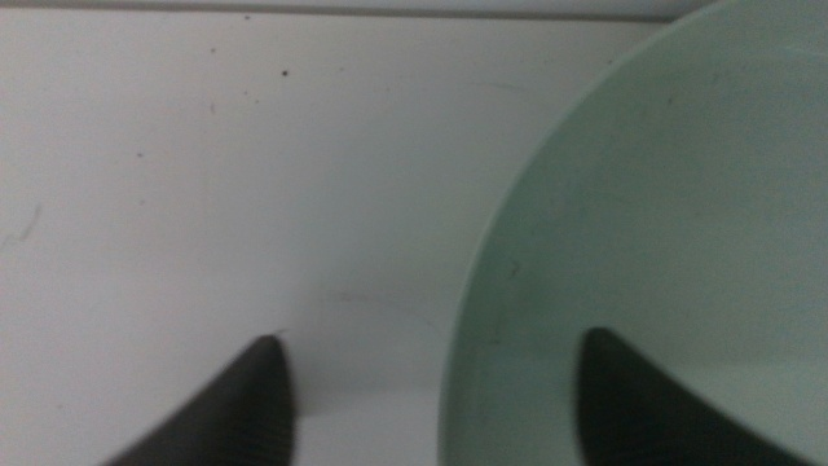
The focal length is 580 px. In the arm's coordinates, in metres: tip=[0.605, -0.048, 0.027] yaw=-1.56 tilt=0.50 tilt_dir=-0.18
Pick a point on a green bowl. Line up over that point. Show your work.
Green bowl: pixel (660, 233)
Going straight down, the gripper lands at: (430, 368)
Offset right in the image ≈ 0.057 m
Offset up in the image ≈ 0.028 m
Image right, in the arm's axes = (cos(yaw), sin(yaw)) = (cos(-1.56), sin(-1.56)) = (0.011, -1.000)
Image up, in the arm's axes = (-sin(yaw), cos(yaw)) = (1.000, 0.011)
Move = offset right · image right + offset up · image up = 0.057 · (0.011, -1.000) + 0.028 · (1.000, 0.011) = (0.029, -0.057) m
New position = tip + move = (0.605, -0.048) + (0.029, -0.057) = (0.634, -0.105) m
Length of the move = √(0.029² + (-0.057)²) = 0.064 m
Lined up to begin with (within 0.02 m)? 0.064 ≥ 0.02, so no
